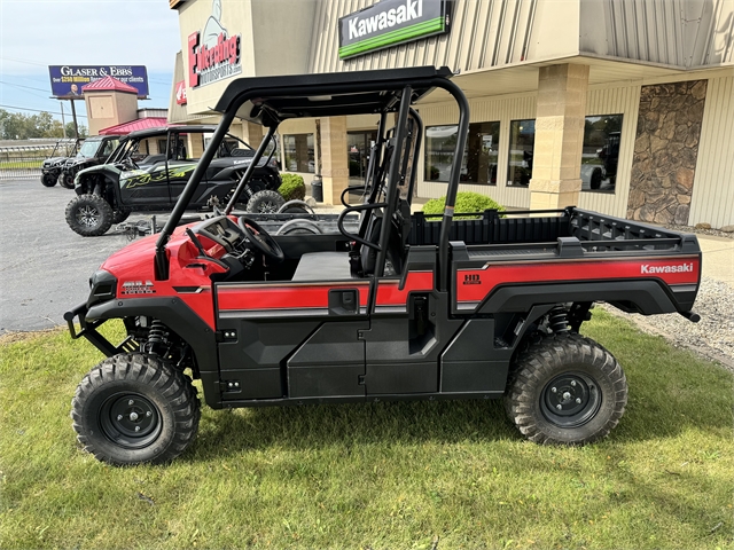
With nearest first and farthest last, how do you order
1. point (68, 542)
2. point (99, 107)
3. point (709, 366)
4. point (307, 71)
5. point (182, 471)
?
point (68, 542) < point (182, 471) < point (709, 366) < point (307, 71) < point (99, 107)

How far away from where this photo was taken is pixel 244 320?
288 cm

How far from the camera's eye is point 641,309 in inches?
118

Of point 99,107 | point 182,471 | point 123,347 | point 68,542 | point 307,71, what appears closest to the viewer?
point 68,542

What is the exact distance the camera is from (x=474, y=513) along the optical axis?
2.64 m

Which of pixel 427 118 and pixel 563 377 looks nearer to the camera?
pixel 563 377

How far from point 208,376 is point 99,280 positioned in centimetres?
81

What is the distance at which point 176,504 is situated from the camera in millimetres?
2738

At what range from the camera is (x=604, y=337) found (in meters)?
4.84

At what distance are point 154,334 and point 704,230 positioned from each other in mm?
9956

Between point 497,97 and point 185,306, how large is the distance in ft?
39.6

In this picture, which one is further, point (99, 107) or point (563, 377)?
point (99, 107)

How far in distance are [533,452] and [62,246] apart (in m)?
9.12

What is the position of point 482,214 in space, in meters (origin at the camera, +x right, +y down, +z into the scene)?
(0.98, -0.51, 4.37)

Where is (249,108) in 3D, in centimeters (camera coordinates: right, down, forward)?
(-71, -100, 310)

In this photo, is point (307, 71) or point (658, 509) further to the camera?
point (307, 71)

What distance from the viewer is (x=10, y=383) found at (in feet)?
13.5

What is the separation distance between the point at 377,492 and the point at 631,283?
185 centimetres

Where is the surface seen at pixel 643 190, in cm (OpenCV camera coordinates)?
(556, -169, 1033)

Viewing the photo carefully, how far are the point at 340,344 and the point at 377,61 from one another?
9471mm

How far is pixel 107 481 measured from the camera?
114 inches

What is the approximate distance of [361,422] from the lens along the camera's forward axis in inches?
137

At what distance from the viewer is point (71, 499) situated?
2775mm
